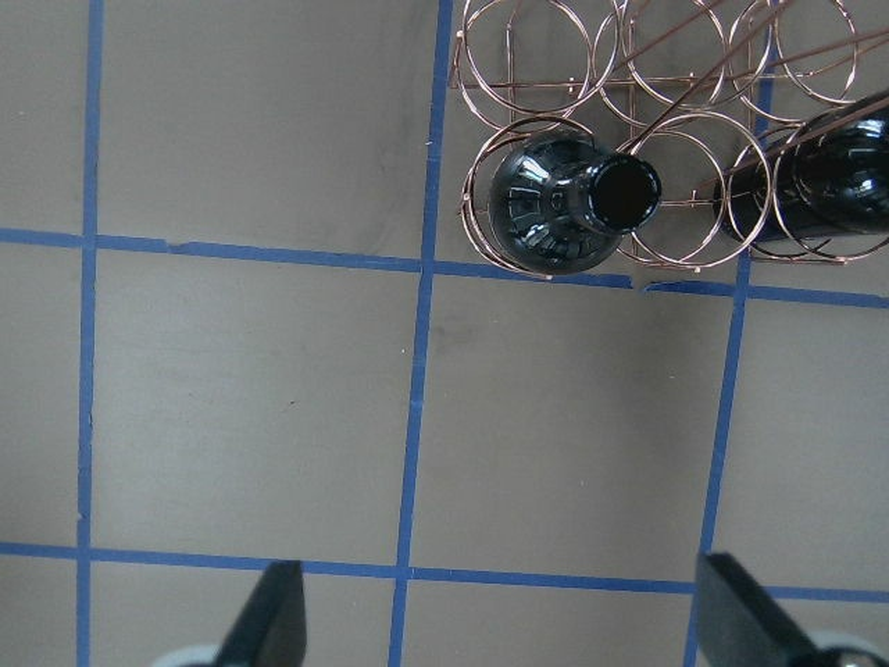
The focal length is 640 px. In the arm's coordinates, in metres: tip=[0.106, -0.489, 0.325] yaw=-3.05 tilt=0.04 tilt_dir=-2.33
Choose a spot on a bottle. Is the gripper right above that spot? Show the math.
Bottle: pixel (553, 229)
Going straight down, the gripper lands at: (453, 381)
Offset right in the image ≈ 0.042 m
Offset up in the image ≈ 0.097 m
Image right, in the arm's axes = (cos(yaw), sin(yaw)) = (cos(-3.05), sin(-3.05)) = (-0.996, -0.091)
Image up, in the arm's axes = (-sin(yaw), cos(yaw)) = (0.091, -0.996)
Move = offset right × image right + offset up × image up = 0.042 × (-0.996, -0.091) + 0.097 × (0.091, -0.996) = (-0.033, -0.100) m
Goal = tip + move = (0.106, -0.489) + (-0.033, -0.100) = (0.073, -0.589) m
Length of the move = √((-0.033)² + (-0.100)²) = 0.105 m
Lined up (within 0.02 m)? 0.105 ≥ 0.02, so no
